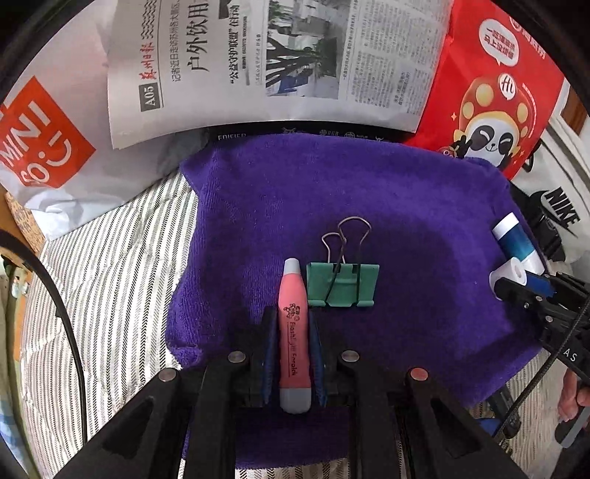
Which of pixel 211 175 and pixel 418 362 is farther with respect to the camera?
pixel 211 175

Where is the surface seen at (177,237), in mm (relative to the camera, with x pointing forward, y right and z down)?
(159, -88, -14)

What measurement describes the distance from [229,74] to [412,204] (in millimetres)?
187

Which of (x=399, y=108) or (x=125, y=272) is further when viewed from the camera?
(x=399, y=108)

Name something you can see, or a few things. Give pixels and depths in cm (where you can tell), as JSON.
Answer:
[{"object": "purple towel", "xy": [369, 206], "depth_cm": 17.5}, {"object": "pink flashlight", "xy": [292, 332], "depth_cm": 11.2}, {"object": "newspaper", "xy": [258, 55]}, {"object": "orange logo", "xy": [41, 144]}, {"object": "spool", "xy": [509, 276]}, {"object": "green binder clip", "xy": [343, 284], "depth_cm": 12.6}]

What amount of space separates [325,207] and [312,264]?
0.212 feet

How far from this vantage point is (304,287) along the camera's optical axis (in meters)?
0.130

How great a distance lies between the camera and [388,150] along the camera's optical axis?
175mm

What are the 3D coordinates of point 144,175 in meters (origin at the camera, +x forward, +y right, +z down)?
(0.165, -0.134, -0.073)

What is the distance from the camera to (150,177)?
17.2 centimetres

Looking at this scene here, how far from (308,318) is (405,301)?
7.0cm

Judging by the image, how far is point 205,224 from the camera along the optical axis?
0.121 m

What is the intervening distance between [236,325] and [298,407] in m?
0.052

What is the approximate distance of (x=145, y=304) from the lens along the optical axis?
130 mm

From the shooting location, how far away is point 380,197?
182mm

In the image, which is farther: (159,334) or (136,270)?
(136,270)

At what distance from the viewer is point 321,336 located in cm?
9.2

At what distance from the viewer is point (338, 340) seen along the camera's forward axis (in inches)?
3.54
